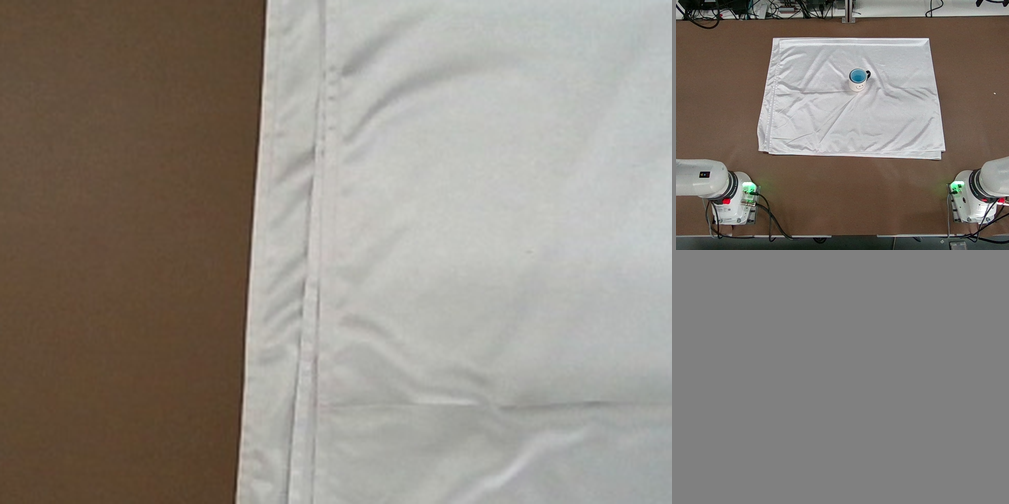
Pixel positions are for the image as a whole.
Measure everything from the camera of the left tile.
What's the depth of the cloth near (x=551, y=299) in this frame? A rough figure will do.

0.65 m

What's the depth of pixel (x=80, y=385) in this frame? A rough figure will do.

0.61 m

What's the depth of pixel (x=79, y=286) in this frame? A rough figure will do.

0.60 m

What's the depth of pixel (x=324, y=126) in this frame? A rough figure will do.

0.62 m

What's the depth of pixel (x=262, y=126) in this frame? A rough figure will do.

0.61 m

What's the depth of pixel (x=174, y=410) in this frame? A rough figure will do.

0.62 m

